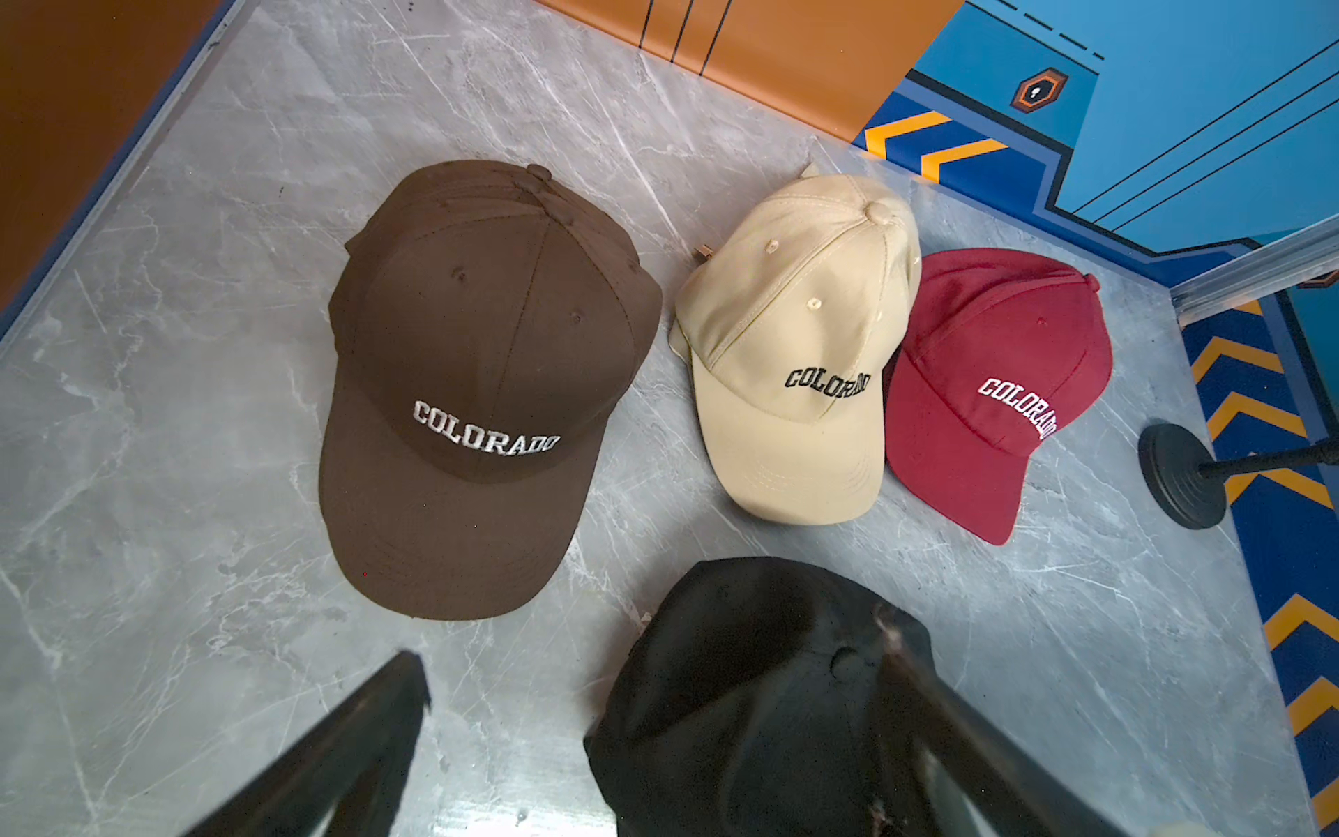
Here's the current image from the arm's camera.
Shifting the red cap @ column 1001, row 370 onto where the brown cap @ column 495, row 303 is means going, along the camera's axes, 36.6cm to the left, 1.7cm up and 16.6cm back.
Camera depth of the brown cap @ column 495, row 303 relative to the beige cap @ column 788, row 329: closer.
To reach the red cap @ column 1001, row 370, the beige cap @ column 788, row 329 would have to move horizontally in the image, toward the right.
